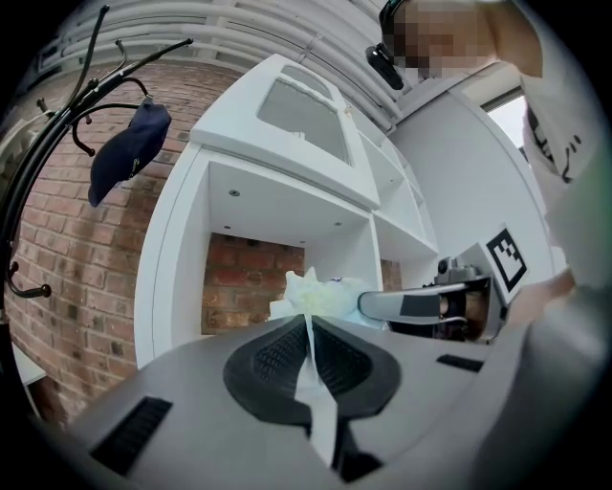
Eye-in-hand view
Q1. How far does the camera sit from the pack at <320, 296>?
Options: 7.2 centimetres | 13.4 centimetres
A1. 13.4 centimetres

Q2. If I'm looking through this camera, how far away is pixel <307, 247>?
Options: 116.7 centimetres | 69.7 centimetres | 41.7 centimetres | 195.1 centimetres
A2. 41.7 centimetres

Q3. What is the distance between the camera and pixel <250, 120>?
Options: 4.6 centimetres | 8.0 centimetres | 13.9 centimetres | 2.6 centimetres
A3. 13.9 centimetres

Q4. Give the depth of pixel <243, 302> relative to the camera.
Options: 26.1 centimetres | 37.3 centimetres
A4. 37.3 centimetres

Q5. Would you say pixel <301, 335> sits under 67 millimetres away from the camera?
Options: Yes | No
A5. No

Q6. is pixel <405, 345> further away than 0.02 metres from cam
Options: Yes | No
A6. Yes

